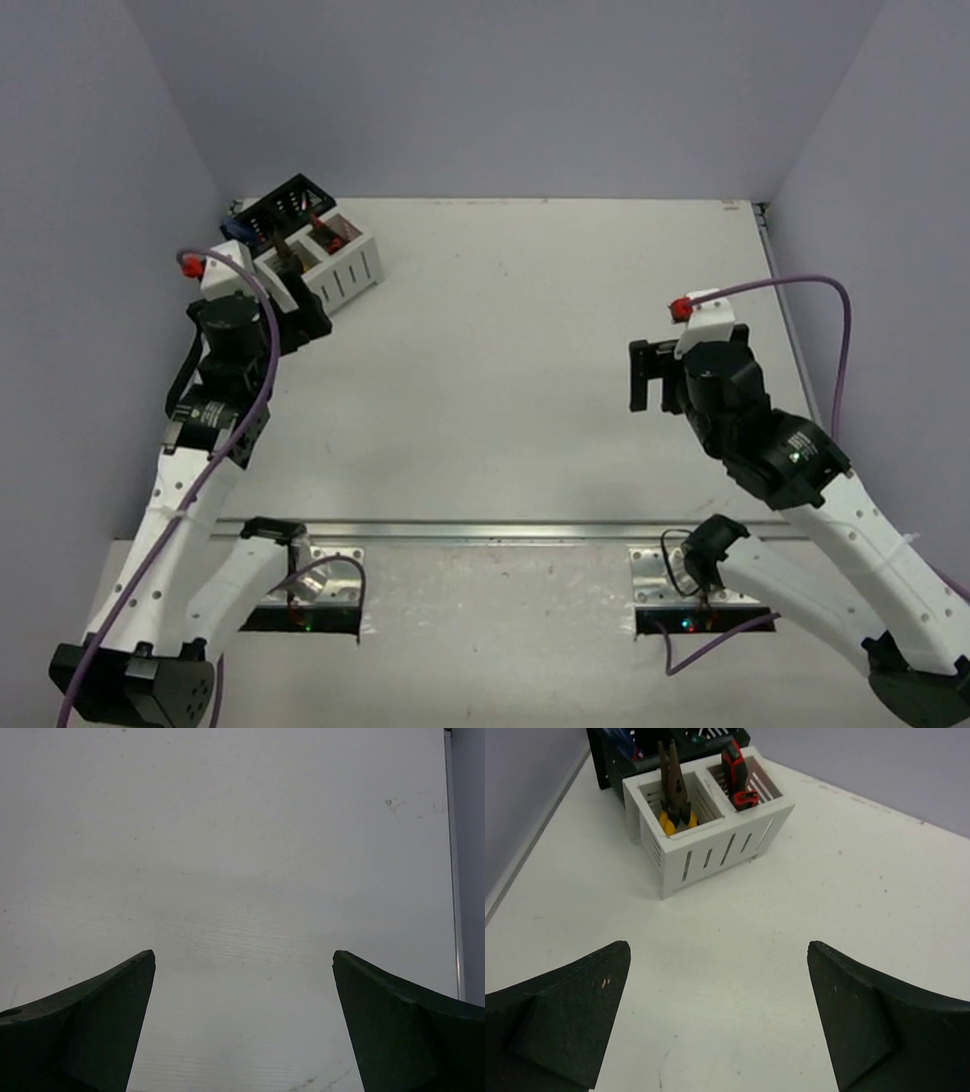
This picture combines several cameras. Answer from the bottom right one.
how far between the black bin seen at (x=610, y=763) and the red-black utility knife seen at (x=739, y=780)
Options: 0.33 metres | 0.64 metres | 0.17 metres | 0.09 metres
0.17 metres

Depth estimate for the black bin seen at (x=610, y=763), please.
Options: 0.08 metres | 0.38 metres | 0.04 metres | 0.17 metres
0.38 metres

Camera-wise, the red-black utility knife seen at (x=739, y=780) or the point at (x=609, y=805), which is closer?
Options: the red-black utility knife seen at (x=739, y=780) | the point at (x=609, y=805)
the red-black utility knife seen at (x=739, y=780)

